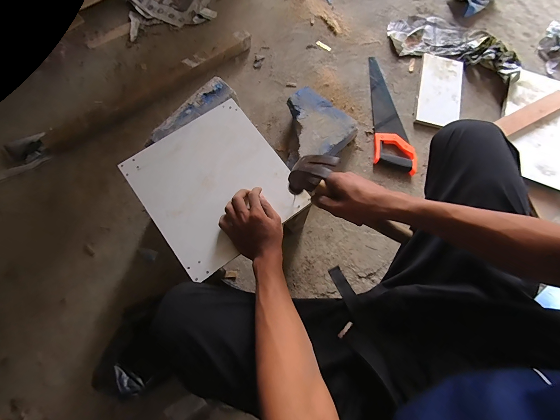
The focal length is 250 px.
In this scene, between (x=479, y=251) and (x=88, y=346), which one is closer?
(x=479, y=251)

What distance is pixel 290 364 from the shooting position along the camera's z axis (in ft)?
0.882

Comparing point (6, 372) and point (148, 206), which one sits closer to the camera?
point (148, 206)

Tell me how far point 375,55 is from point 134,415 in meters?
1.230

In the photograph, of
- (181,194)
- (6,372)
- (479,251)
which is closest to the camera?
(479,251)

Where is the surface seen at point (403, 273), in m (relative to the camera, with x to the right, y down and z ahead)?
(0.222, 0.114, 0.451)

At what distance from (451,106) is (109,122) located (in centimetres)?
105.9

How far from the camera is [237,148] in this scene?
52.8cm

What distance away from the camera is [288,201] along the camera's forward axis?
1.653 ft

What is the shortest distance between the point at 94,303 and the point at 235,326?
1.519 feet

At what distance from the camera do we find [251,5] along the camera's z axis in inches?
36.23

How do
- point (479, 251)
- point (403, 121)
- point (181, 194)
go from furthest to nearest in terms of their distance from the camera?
point (403, 121)
point (181, 194)
point (479, 251)

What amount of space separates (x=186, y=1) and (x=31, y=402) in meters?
1.250

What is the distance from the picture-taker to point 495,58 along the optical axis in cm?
81.4

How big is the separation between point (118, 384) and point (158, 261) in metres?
0.281

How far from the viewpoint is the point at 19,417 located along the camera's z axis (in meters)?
0.559

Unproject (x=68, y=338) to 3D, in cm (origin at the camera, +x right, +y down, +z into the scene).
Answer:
(-50.6, 30.8, 60.1)

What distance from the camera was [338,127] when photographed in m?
0.703

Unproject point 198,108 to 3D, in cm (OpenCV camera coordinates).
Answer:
(-18.2, -22.4, 55.8)

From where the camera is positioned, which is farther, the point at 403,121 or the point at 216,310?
the point at 403,121

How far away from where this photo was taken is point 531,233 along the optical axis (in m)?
0.300

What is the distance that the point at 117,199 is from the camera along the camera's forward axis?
2.327 ft

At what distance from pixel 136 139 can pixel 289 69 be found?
1.758ft
